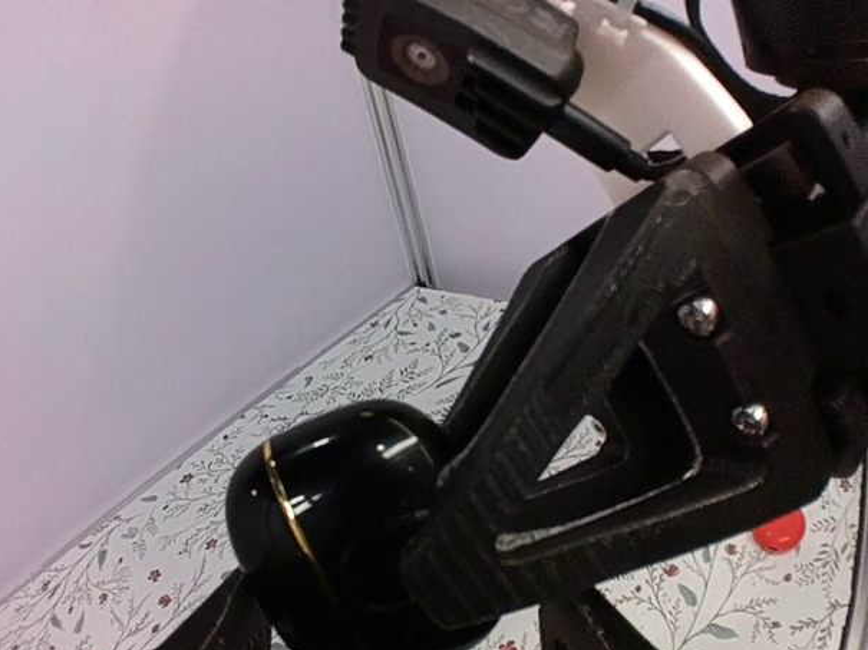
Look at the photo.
<question>which way does the small black earbud need to move to get to the red disc? left or right?</question>
<answer>right</answer>
<question>The small black earbud stays put while the red disc is moved to it. Is that move closer to the camera or farther from the camera?</question>
<answer>closer</answer>
